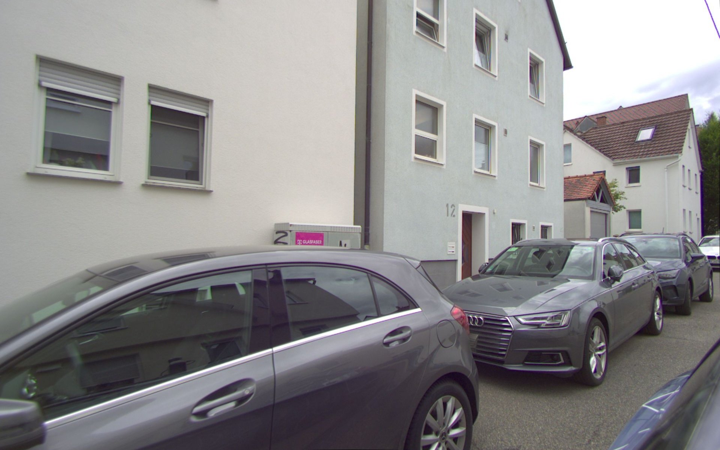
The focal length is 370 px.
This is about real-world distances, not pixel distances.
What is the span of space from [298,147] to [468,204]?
501cm

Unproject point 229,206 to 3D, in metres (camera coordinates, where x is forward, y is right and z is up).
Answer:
(5.50, -1.85, 0.21)

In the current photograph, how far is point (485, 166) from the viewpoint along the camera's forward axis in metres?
10.3

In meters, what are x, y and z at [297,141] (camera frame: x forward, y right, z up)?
(6.32, -0.97, 1.28)

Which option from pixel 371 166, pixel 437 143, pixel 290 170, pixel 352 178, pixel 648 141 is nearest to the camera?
pixel 290 170

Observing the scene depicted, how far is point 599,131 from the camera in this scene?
84.4ft

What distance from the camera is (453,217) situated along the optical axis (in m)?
9.03

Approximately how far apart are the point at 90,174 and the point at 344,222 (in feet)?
12.8

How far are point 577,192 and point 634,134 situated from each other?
1221 centimetres

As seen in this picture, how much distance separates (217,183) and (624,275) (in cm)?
539

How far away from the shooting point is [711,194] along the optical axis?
28.3 metres

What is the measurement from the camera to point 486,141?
1064 cm

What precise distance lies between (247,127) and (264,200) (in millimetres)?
1113

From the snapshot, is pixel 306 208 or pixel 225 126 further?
pixel 306 208

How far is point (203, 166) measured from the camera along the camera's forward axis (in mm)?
5422

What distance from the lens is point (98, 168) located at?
16.0ft

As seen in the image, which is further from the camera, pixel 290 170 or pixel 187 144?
pixel 290 170

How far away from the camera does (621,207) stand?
20.2 metres

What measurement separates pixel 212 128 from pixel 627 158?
24.8 metres

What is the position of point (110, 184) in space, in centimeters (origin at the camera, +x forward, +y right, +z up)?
(456, -300, 43)

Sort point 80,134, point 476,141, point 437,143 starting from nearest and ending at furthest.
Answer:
point 80,134, point 437,143, point 476,141

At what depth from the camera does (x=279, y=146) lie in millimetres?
6090

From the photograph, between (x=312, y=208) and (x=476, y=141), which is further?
(x=476, y=141)
